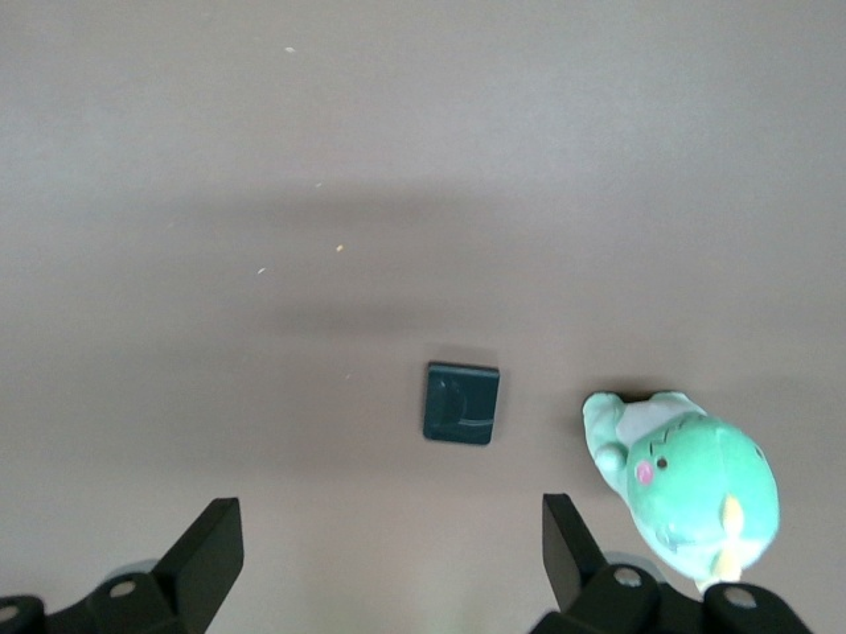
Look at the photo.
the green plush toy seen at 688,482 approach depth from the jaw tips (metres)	0.184
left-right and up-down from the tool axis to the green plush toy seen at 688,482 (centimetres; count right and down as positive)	[19.7, 7.7]
